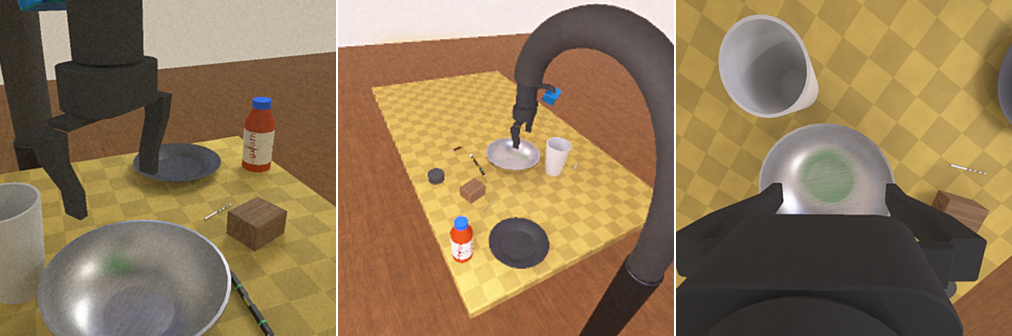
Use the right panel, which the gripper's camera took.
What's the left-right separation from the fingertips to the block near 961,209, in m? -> Roughly 0.173 m right.
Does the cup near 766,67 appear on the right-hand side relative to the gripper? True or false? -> false
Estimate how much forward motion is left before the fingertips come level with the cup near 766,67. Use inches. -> That'd be 3.4 in.
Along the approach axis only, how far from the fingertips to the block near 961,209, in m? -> 0.086 m forward.
